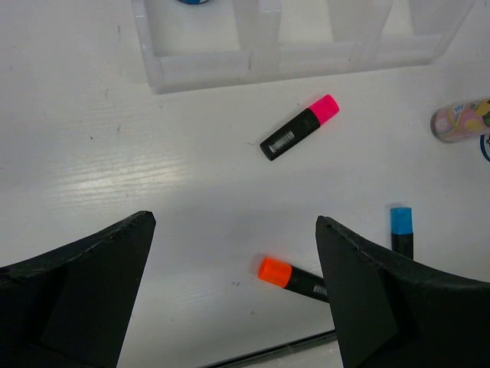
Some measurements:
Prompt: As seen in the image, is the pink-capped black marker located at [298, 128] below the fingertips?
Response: no

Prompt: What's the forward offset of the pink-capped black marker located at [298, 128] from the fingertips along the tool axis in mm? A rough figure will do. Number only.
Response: 189

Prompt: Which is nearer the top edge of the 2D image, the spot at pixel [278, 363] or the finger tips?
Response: the finger tips

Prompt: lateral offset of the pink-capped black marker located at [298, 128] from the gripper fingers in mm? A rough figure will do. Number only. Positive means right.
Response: +66

